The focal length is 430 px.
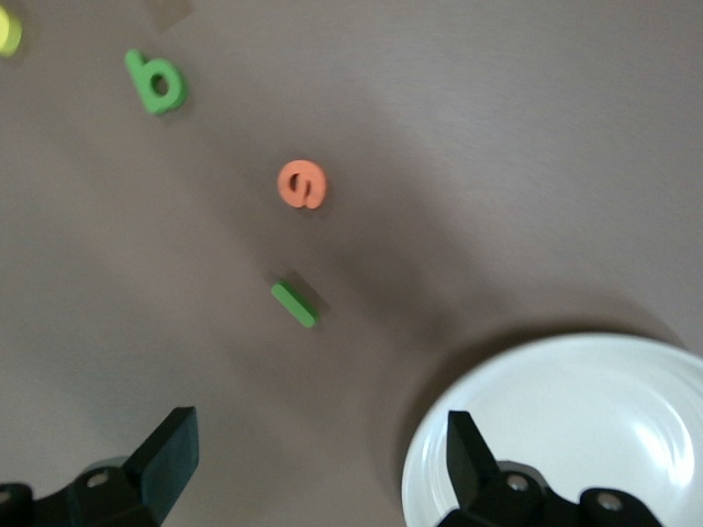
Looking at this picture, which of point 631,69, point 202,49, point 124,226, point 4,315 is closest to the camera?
point 631,69

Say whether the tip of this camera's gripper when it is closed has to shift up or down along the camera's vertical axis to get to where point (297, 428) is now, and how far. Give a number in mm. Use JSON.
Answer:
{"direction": "down", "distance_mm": 46}

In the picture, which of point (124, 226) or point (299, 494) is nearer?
point (124, 226)

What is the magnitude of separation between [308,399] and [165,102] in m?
0.190

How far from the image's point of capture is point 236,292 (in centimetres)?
25.6

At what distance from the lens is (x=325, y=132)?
0.227 meters

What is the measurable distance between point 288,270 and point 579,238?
0.525ft

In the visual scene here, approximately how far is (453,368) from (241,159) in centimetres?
17.0

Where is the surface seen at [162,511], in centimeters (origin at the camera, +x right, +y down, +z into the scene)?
(-5.5, 7.1, 12.1)

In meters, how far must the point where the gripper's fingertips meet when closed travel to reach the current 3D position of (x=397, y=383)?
0.100

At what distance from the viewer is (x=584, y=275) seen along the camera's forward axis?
0.227 m

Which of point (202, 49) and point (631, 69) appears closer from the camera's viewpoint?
point (631, 69)

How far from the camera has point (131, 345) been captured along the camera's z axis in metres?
0.274

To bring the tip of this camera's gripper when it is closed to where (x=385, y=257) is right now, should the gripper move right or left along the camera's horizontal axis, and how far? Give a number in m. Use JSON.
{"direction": "right", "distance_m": 0.028}

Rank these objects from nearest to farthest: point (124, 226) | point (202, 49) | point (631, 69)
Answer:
point (631, 69) < point (202, 49) < point (124, 226)

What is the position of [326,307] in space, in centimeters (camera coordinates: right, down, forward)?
(-1.6, 2.5, 25.1)

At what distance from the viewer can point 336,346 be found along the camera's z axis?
0.838ft

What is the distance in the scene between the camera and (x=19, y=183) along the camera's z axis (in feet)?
0.844

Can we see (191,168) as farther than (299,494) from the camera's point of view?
No

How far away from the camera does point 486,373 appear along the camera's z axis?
0.226m

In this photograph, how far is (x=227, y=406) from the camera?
27.6cm

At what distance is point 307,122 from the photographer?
0.744ft

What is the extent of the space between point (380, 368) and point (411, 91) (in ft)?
0.512

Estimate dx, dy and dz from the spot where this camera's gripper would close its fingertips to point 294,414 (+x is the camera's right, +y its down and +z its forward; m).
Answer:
(-0.027, 0.035, 0.107)

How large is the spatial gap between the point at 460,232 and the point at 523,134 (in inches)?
2.29

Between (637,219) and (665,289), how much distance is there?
0.042 m

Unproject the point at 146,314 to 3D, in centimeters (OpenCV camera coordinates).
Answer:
(-13.1, 3.1, 26.7)
